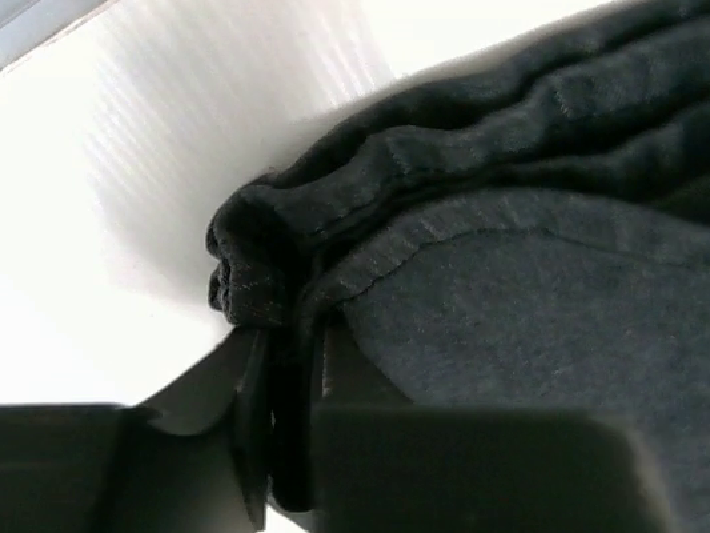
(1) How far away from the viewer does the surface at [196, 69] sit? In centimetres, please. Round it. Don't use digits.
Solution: eleven centimetres
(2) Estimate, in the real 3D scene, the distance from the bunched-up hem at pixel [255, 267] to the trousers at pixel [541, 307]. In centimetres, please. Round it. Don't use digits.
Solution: seven centimetres
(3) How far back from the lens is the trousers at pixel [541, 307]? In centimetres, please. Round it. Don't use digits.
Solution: thirteen centimetres
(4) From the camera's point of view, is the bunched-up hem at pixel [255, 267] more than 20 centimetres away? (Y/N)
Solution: N
